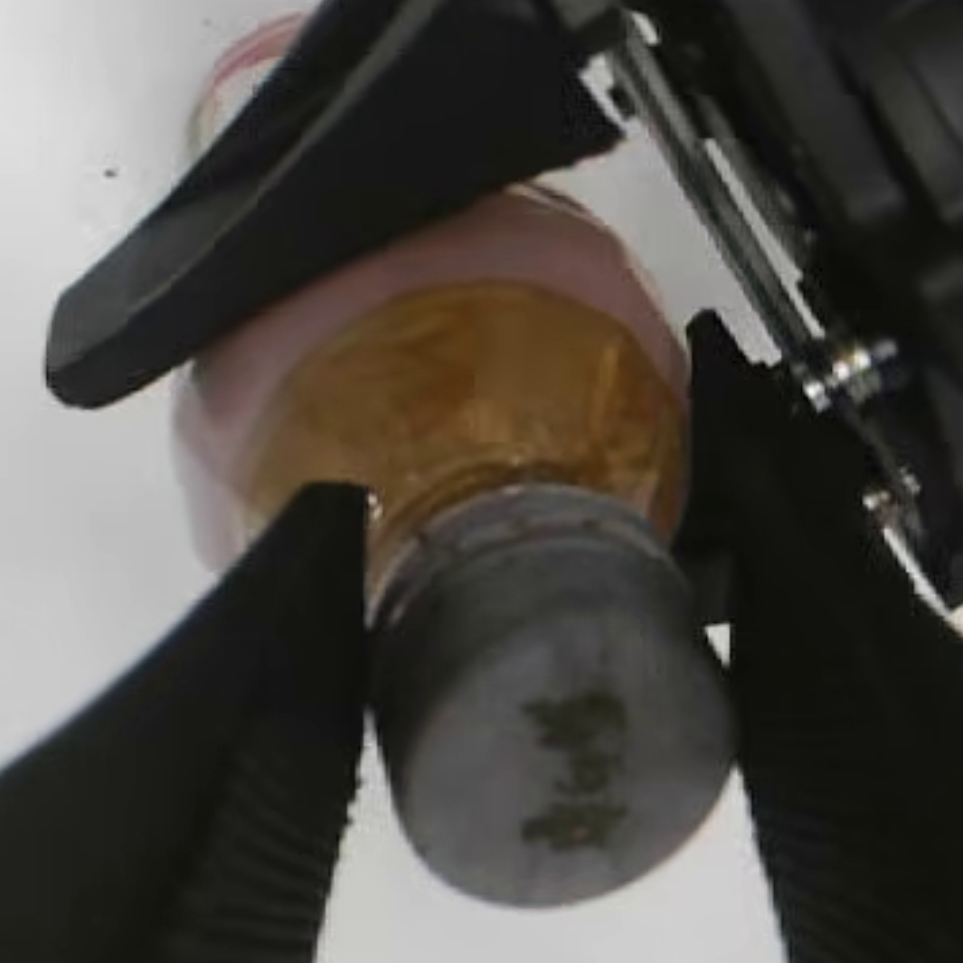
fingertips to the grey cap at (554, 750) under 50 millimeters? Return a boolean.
true

